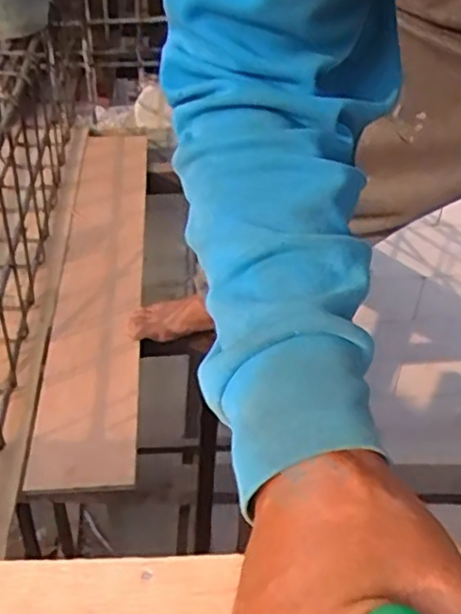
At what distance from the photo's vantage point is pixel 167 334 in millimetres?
1162

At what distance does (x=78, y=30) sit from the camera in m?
1.764

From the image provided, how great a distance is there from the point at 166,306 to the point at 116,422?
24.9 cm

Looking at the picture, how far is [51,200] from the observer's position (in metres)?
1.440

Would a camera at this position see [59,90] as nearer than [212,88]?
No

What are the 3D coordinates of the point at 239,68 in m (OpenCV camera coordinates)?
(0.005, -0.120, 0.332)

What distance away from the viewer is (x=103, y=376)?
1.075 m

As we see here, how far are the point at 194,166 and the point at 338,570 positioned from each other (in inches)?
8.39

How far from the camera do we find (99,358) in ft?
3.614

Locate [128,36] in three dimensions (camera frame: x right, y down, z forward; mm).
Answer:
(-395, -1051, 2563)

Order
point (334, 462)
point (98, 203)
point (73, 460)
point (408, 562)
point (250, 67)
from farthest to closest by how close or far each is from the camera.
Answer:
point (98, 203) → point (73, 460) → point (250, 67) → point (334, 462) → point (408, 562)

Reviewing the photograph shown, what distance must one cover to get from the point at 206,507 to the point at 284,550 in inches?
60.33

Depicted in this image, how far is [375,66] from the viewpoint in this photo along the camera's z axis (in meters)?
0.363

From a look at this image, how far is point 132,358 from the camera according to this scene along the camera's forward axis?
1108mm

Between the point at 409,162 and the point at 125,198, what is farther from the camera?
the point at 125,198

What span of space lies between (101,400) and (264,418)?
2.682ft

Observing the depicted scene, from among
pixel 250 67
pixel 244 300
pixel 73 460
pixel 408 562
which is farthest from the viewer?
pixel 73 460

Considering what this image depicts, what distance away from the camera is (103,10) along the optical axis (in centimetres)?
176.9

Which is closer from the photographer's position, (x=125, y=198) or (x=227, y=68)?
(x=227, y=68)

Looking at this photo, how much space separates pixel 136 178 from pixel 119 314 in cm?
51.0

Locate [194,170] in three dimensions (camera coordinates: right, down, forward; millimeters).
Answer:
(-18, -70, 339)

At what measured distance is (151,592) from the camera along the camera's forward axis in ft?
1.136

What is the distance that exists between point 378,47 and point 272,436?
8.97 inches
